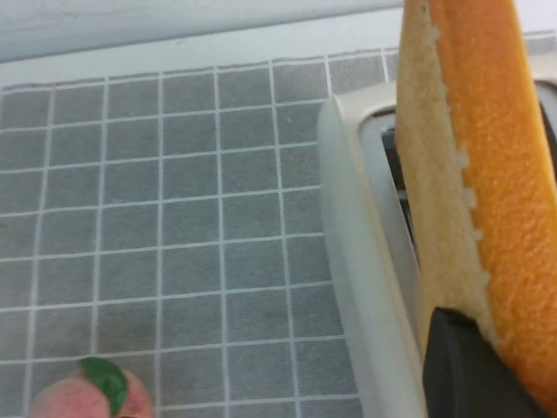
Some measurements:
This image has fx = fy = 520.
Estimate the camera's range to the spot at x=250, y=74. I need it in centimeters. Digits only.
46.3
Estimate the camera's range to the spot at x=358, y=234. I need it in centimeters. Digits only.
21.7
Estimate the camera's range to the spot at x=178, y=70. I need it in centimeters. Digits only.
47.0
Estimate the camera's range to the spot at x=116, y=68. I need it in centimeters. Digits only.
47.5
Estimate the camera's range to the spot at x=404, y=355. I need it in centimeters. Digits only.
19.5
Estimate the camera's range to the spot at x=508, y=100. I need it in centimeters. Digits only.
9.7
